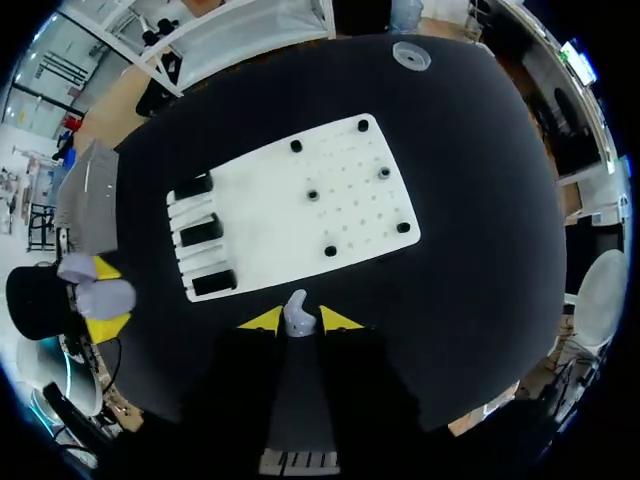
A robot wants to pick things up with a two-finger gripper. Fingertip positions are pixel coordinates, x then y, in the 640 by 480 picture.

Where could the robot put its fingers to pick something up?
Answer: [[196, 174], [199, 204]]

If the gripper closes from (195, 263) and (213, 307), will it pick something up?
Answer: Yes

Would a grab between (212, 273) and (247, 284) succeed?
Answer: No

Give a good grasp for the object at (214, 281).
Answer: [[216, 263], [226, 297]]

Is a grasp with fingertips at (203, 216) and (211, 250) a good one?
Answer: Yes

